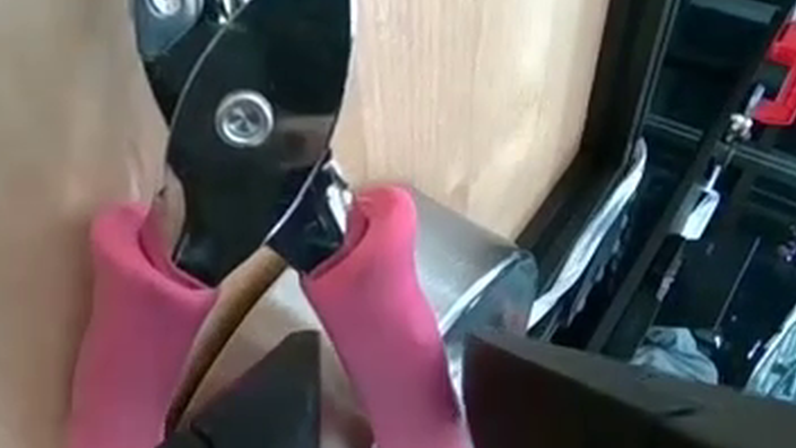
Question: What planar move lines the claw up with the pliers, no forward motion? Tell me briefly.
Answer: The offset is 20 millimetres to the left and 48 millimetres up.

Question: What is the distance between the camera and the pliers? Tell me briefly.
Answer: It's 80 millimetres away.

